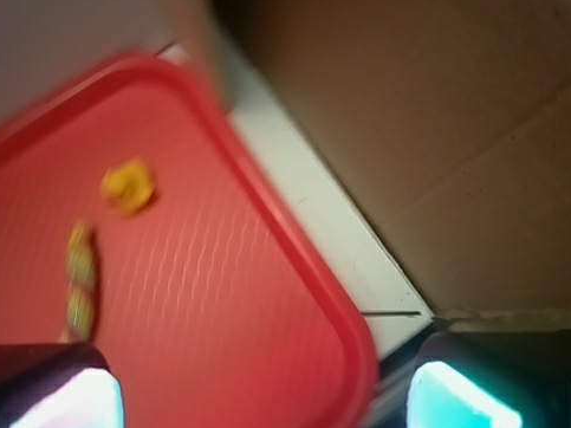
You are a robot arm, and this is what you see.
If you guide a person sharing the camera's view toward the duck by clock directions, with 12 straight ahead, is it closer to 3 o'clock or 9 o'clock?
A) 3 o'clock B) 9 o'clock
B) 9 o'clock
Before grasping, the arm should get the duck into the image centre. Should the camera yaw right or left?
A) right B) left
B) left
